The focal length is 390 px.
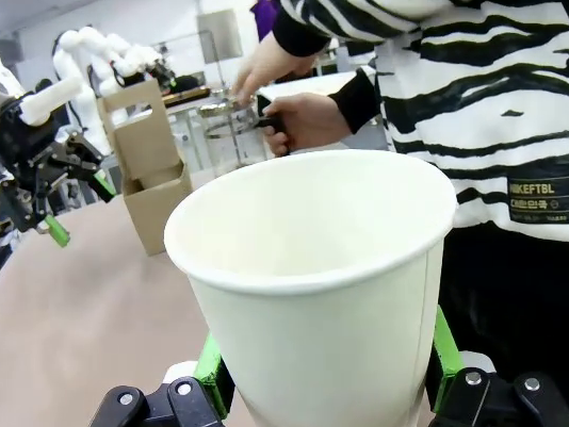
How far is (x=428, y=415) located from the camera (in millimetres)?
227

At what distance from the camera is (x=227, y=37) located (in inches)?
224.36

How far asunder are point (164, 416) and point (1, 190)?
40.7 cm

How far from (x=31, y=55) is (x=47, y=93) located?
21.115 feet

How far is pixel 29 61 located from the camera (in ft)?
16.181

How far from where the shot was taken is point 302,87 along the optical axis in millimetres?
1736

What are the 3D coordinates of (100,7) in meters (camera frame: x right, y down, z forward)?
(-2.920, -3.236, 5.043)

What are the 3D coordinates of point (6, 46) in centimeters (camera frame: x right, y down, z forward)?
(-423.8, -255.6, 441.6)

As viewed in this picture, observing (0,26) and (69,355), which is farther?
(0,26)

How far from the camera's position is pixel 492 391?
0.282 feet

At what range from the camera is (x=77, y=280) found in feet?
1.646

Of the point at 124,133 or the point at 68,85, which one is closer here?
the point at 68,85

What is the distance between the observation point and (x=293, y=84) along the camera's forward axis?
1.867m

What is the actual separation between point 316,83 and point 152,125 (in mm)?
1366

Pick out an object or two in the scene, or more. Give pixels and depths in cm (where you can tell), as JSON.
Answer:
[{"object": "carafe", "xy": [232, 120]}, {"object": "carrier", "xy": [147, 165], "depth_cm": 56.1}]

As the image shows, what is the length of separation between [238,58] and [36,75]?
332.1 centimetres

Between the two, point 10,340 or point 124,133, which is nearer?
point 10,340

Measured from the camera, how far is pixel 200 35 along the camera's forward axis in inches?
219.08
